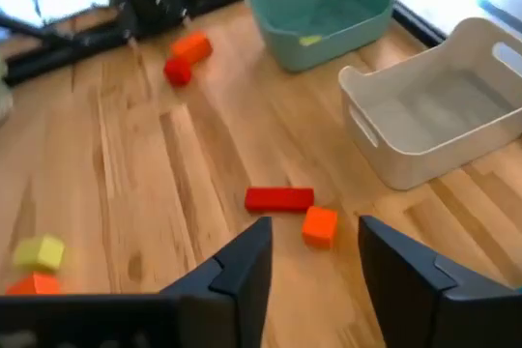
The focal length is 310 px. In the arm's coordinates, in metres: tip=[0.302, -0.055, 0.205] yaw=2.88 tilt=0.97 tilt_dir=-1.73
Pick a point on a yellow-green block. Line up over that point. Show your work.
Yellow-green block: pixel (39, 251)
Where the gripper would land: (336, 328)
Offset right in the picture ≈ -0.318 m
Offset up in the picture ≈ 0.077 m
Picture right, in the arm's axes = (cos(yaw), sin(yaw)) = (cos(2.88), sin(2.88)) = (-0.966, 0.259)
Picture up, in the arm's axes = (-sin(yaw), cos(yaw)) = (-0.259, -0.966)
Move = offset right × picture right + offset up × picture up = -0.318 × (-0.966, 0.259) + 0.077 × (-0.259, -0.966) = (0.287, -0.157) m
Goal = tip + move = (0.302, -0.055) + (0.287, -0.157) = (0.589, -0.212) m
Distance to move = √(0.287² + (-0.157)²) = 0.327 m
Already lined up (within 0.02 m)? 0.327 ≥ 0.02, so no
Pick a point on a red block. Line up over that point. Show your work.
Red block: pixel (267, 198)
Where the gripper would land: (336, 328)
Offset right in the picture ≈ -0.065 m
Offset up in the picture ≈ 0.132 m
Picture right, in the arm's axes = (cos(yaw), sin(yaw)) = (cos(2.88), sin(2.88)) = (-0.966, 0.259)
Picture up, in the arm's axes = (-sin(yaw), cos(yaw)) = (-0.259, -0.966)
Move = offset right × picture right + offset up × picture up = -0.065 × (-0.966, 0.259) + 0.132 × (-0.259, -0.966) = (0.029, -0.144) m
Goal = tip + move = (0.302, -0.055) + (0.029, -0.144) = (0.331, -0.199) m
Distance to move = √(0.029² + (-0.144)²) = 0.147 m
Already lined up (within 0.02 m)? 0.147 ≥ 0.02, so no
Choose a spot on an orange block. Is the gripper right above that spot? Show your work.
Orange block: pixel (320, 218)
Where the gripper would land: (336, 328)
Offset right in the picture ≈ -0.007 m
Offset up in the picture ≈ 0.094 m
Picture right, in the arm's axes = (cos(yaw), sin(yaw)) = (cos(2.88), sin(2.88)) = (-0.966, 0.259)
Picture up, in the arm's axes = (-sin(yaw), cos(yaw)) = (-0.259, -0.966)
Move = offset right × picture right + offset up × picture up = -0.007 × (-0.966, 0.259) + 0.094 × (-0.259, -0.966) = (-0.018, -0.093) m
Goal = tip + move = (0.302, -0.055) + (-0.018, -0.093) = (0.284, -0.148) m
Distance to move = √((-0.018)² + (-0.093)²) = 0.095 m
Lined up (within 0.02 m)? 0.095 ≥ 0.02, so no
